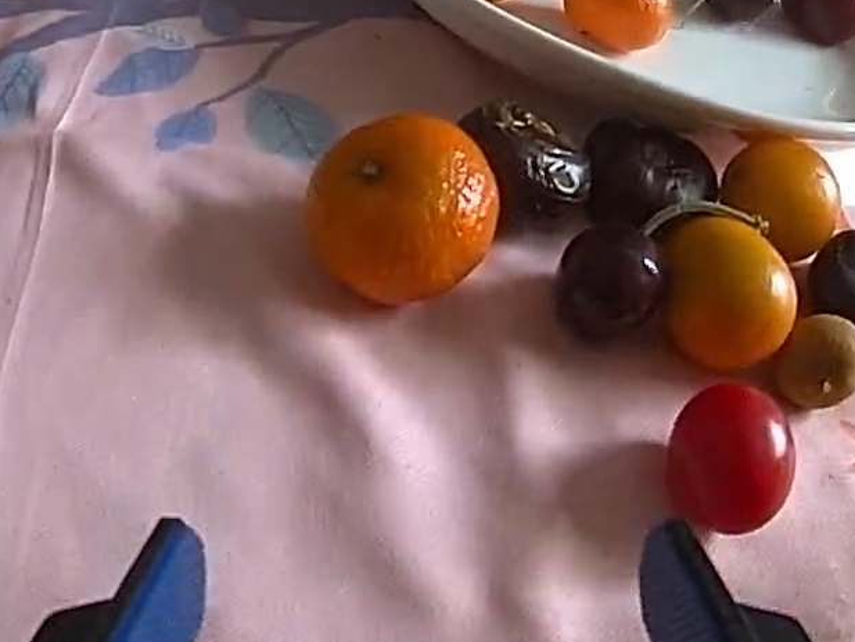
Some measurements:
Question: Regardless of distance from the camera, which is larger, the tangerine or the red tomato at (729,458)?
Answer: The tangerine

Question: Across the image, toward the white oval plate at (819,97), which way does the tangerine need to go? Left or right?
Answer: Right

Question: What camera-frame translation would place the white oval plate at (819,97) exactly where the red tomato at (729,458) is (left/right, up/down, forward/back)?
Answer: 89 mm left; 112 mm down; 127 mm back

